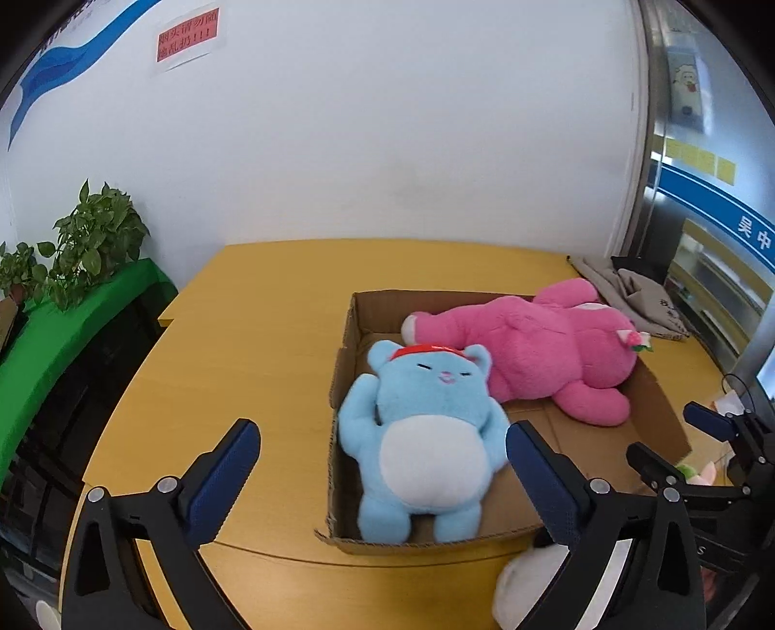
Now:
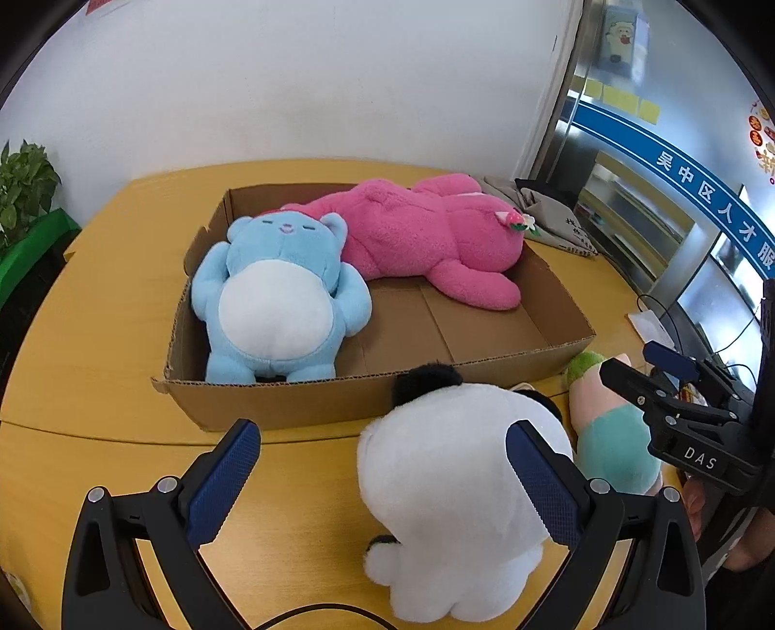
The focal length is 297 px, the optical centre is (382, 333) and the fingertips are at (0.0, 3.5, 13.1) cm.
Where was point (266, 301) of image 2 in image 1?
[433, 461]
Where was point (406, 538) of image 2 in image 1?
out of view
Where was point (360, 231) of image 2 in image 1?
[500, 360]
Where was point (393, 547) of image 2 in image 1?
out of view
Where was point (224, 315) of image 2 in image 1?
[387, 470]
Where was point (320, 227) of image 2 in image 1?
[473, 370]
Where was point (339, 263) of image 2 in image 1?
[488, 403]
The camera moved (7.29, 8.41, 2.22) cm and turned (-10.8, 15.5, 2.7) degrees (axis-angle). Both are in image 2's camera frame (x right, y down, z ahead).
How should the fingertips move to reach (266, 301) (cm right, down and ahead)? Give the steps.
Match in image 1: (433, 461)
Lens distortion: too large to triangulate
Estimated depth ≈ 22.1 cm
Right of the camera ≈ -9.2 cm
Down from the camera ≈ -2.5 cm
From the fingertips = (right, down, depth) - fingertips = (-9.2, -2.5, 22.1) - (0.0, 3.5, 13.1) = (-9.2, -6.0, 9.0) cm
Would closing now pinch that exact spot? no
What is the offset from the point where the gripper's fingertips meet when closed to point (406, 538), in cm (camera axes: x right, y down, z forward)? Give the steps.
Match in image 1: out of view, so can't triangulate
Estimated depth ≈ 15.3 cm
Right of the camera ≈ 1.5 cm
Down from the camera ≈ 12.8 cm
From the fingertips = (right, down, depth) - fingertips = (1.5, 12.8, 15.3) - (0.0, 3.5, 13.1) = (1.5, 9.3, 2.2) cm
Would closing now pinch that exact spot? no
